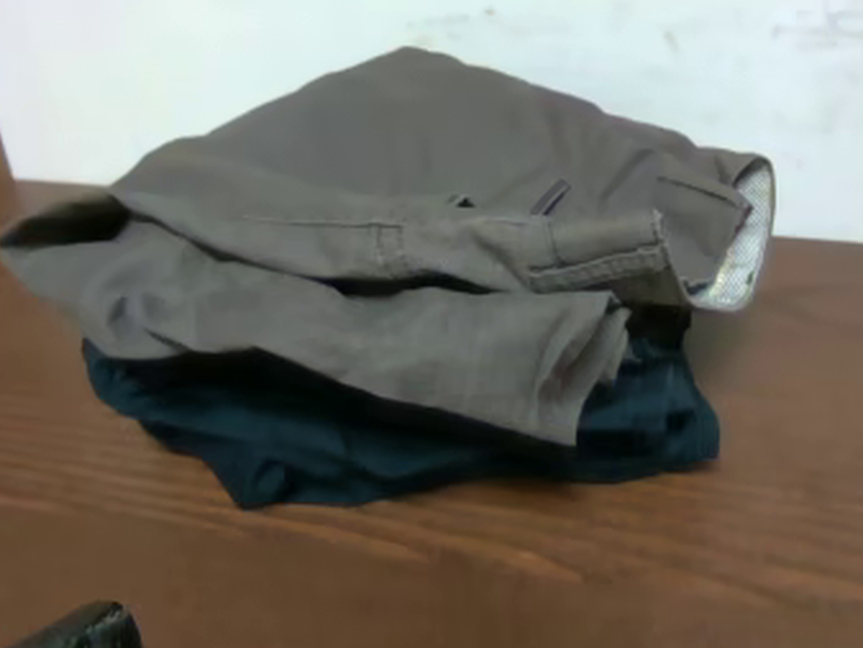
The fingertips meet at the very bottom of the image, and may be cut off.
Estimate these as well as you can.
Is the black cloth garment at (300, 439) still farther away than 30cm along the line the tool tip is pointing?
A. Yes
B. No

B

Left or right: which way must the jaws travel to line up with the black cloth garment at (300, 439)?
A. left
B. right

A

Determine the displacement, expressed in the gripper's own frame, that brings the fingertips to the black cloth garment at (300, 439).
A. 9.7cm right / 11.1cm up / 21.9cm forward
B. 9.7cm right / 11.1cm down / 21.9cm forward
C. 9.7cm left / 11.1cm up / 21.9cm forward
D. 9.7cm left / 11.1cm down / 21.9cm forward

D

